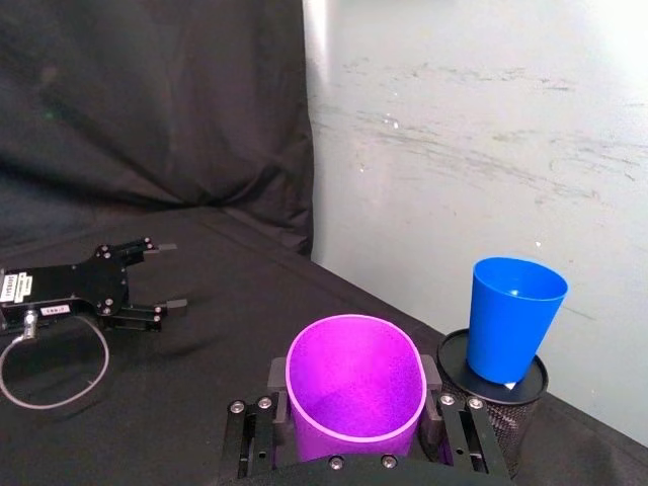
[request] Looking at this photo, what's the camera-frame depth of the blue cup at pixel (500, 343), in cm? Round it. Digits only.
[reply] 28
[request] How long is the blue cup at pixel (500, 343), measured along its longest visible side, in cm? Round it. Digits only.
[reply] 9
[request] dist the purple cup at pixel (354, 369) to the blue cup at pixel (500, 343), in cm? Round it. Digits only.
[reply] 16
